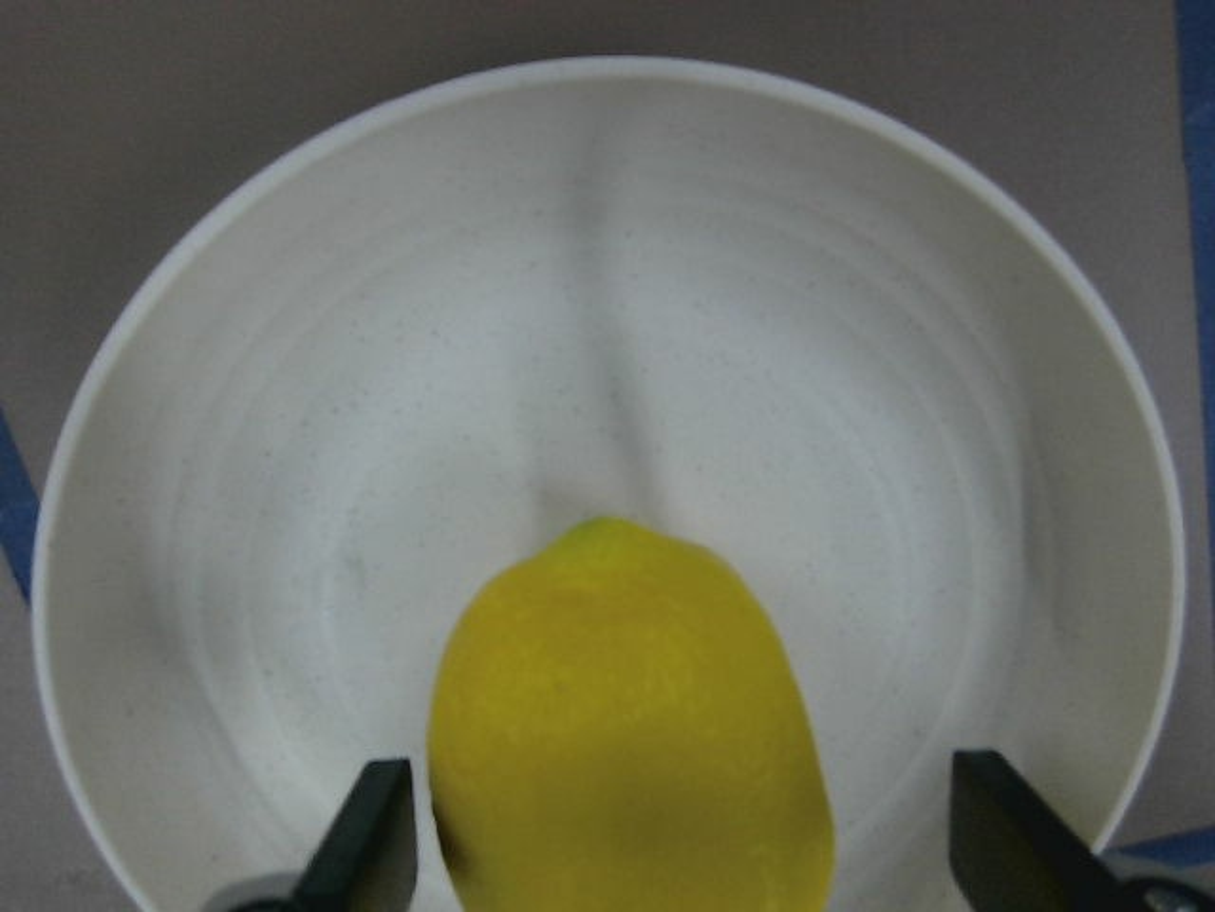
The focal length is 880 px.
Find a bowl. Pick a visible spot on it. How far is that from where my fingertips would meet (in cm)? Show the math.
Where the fingertips would meet: pixel (676, 774), depth ≈ 16.0 cm
Bowl: pixel (693, 299), depth ≈ 15.9 cm
Forward = object depth - fingertip depth = 15.9 - 16.0 = -0.1 cm
Right of the fingertips ≈ 0.3 cm
Down from the fingertips ≈ -8.6 cm
Straight-line distance = √(forward² + right² + down²) = √((-0.1)² + 0.3² + (-8.6)²) = 8.6 cm
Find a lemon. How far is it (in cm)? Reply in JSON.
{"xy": [621, 745], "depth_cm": 12.1}
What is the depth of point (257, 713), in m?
0.17
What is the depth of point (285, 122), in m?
0.15
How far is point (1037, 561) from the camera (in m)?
0.17
